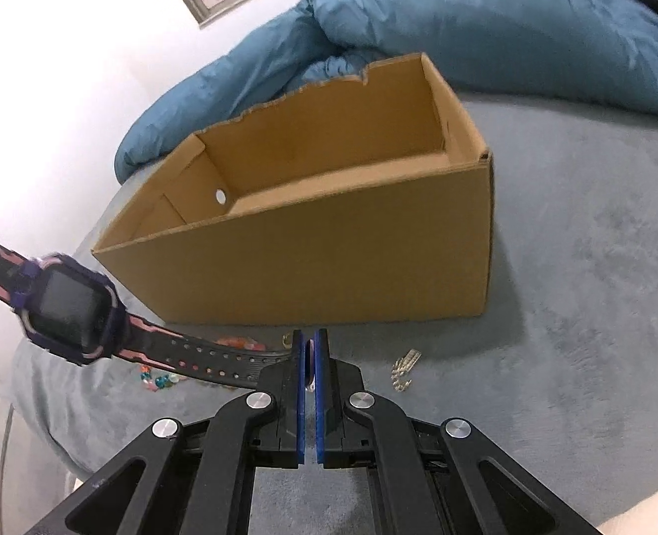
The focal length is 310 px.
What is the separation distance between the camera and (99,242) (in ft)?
0.698

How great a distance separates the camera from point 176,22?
4.222 feet

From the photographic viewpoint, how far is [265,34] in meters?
0.523

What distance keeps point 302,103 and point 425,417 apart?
1.023 ft

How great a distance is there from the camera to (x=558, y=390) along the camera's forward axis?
4.89 inches

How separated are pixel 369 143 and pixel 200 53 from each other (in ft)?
6.288

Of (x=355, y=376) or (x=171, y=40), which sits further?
(x=171, y=40)

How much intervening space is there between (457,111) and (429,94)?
15.4cm

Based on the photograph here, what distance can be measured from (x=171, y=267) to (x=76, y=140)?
1.766 m

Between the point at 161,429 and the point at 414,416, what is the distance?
13.6cm

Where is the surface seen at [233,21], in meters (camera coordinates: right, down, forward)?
(-0.563, -1.504, 1.340)

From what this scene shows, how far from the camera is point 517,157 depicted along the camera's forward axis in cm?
26.1

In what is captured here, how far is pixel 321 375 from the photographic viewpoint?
3.62 inches

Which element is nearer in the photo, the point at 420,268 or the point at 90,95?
the point at 420,268

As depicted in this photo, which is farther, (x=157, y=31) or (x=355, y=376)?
(x=157, y=31)

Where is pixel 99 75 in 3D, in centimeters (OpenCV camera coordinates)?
(-146.5, -124.4, 124.1)

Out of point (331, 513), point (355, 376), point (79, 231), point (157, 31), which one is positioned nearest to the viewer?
point (355, 376)

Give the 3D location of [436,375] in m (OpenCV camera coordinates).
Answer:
(0.064, 0.063, 0.164)

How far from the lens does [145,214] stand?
269 millimetres

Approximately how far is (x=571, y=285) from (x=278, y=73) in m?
0.677

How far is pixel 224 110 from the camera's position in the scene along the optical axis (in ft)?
2.087

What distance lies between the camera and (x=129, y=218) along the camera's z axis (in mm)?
249

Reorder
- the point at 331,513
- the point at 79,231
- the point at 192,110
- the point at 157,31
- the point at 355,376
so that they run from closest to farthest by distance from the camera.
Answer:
the point at 355,376 < the point at 331,513 < the point at 192,110 < the point at 79,231 < the point at 157,31
